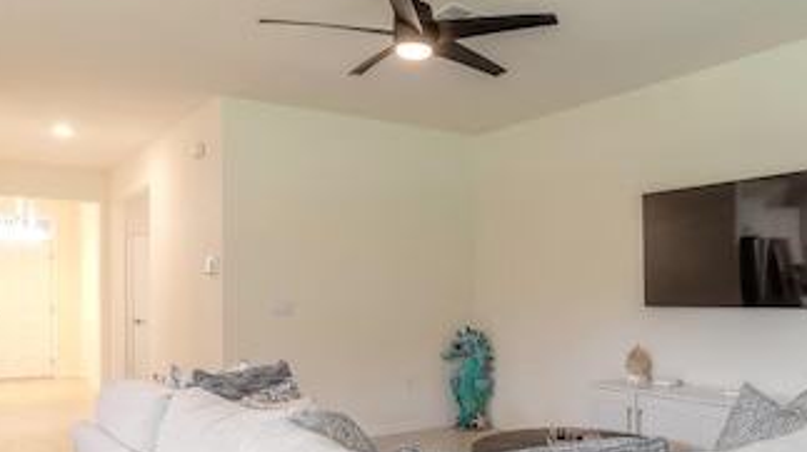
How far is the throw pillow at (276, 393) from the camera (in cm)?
284.2
